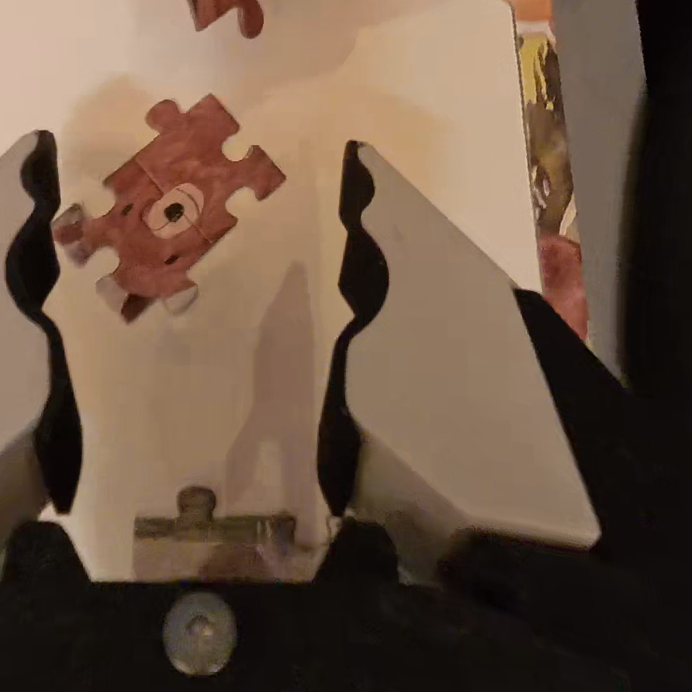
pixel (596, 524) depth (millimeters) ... 74
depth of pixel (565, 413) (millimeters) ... 84
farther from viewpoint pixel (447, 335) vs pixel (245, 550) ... pixel (245, 550)
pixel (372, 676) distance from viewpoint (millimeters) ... 56
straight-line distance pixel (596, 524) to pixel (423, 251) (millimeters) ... 45
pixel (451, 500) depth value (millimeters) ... 73
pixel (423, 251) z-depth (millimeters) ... 103
